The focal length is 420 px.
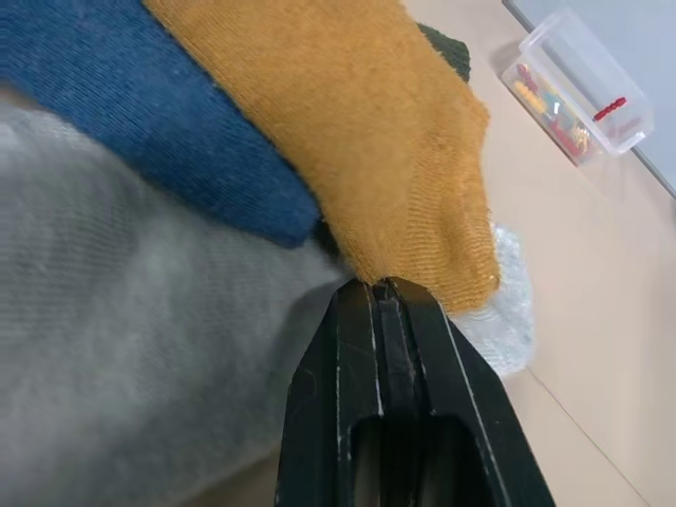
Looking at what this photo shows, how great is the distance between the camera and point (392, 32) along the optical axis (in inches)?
4.41

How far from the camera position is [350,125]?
0.094m

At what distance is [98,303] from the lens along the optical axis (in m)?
0.066

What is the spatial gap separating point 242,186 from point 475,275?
0.221 feet

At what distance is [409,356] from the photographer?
67mm

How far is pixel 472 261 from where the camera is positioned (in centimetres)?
11.4

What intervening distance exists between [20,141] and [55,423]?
0.150 feet

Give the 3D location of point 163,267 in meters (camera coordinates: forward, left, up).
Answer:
(0.075, 0.030, -0.003)

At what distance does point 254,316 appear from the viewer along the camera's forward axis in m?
0.084

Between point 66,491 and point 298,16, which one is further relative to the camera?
point 298,16

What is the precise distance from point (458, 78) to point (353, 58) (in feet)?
0.171

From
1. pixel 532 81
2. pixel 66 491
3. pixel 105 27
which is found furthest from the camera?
pixel 532 81

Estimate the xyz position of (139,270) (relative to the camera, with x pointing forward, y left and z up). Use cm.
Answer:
(7.2, 3.3, -0.3)

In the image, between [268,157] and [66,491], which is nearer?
[66,491]

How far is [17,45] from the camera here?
7.6 cm

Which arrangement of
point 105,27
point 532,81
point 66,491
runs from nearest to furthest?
point 66,491 < point 105,27 < point 532,81

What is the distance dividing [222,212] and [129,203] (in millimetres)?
17

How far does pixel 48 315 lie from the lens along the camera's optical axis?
0.060 meters

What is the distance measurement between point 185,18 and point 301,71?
1.06 inches

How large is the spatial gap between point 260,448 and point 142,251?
41mm

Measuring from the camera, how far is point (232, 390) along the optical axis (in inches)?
2.97

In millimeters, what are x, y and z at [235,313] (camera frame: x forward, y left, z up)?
(82, 19, -12)

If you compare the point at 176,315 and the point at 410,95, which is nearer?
the point at 176,315
